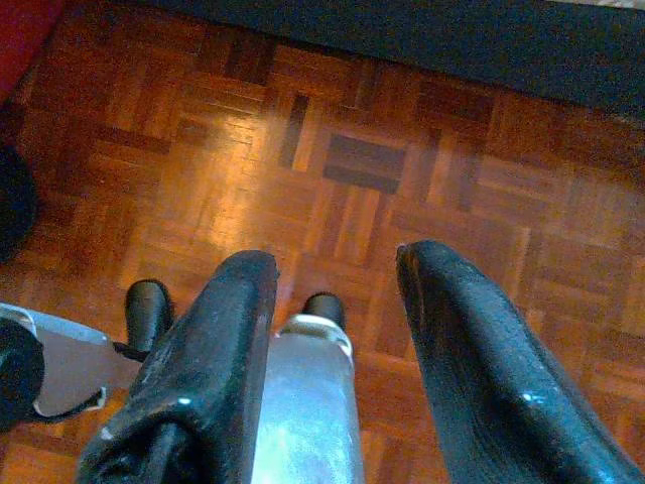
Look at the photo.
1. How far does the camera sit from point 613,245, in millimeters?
675
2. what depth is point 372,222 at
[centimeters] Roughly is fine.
68
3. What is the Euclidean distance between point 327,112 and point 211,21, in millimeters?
254
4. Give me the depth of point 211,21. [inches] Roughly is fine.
27
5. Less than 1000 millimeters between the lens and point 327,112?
yes
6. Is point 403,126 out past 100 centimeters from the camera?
no
